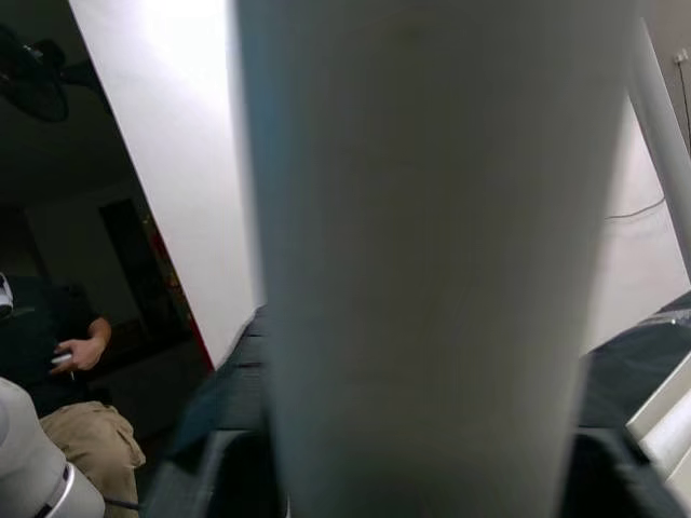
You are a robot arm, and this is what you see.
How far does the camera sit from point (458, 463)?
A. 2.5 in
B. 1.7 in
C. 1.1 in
A
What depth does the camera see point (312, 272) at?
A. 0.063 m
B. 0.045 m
A
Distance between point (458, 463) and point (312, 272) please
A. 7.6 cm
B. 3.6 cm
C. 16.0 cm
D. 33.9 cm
B
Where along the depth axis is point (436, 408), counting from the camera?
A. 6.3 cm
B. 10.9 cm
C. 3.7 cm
A
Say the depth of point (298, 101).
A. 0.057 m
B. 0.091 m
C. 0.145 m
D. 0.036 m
A
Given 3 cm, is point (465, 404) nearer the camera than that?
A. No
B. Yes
A
